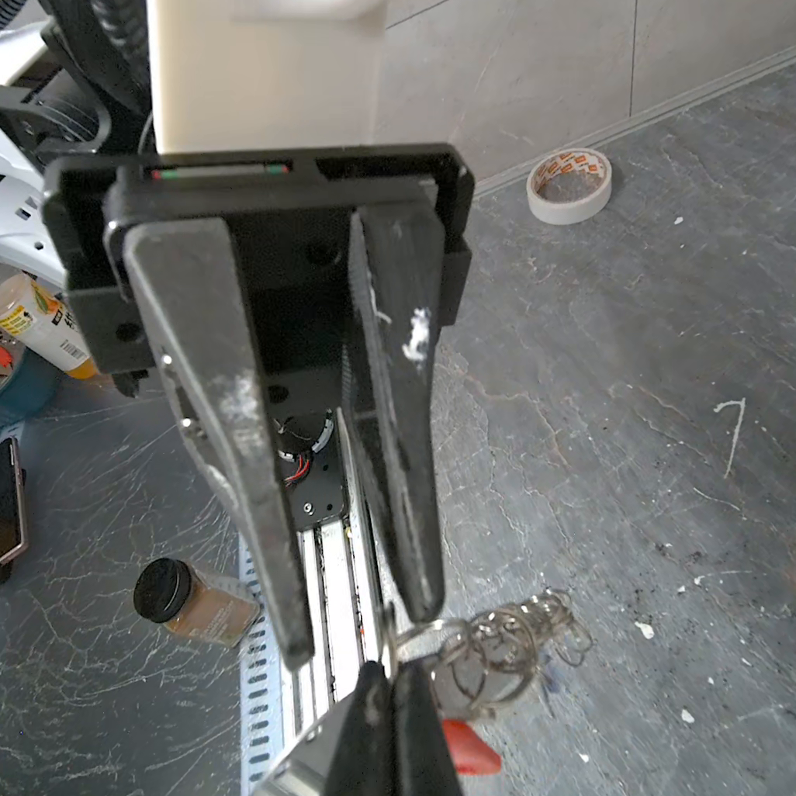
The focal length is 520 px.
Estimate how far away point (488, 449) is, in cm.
48.0
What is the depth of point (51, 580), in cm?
56.7
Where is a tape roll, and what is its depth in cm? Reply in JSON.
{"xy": [570, 184], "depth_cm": 60.5}
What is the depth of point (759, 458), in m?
0.404
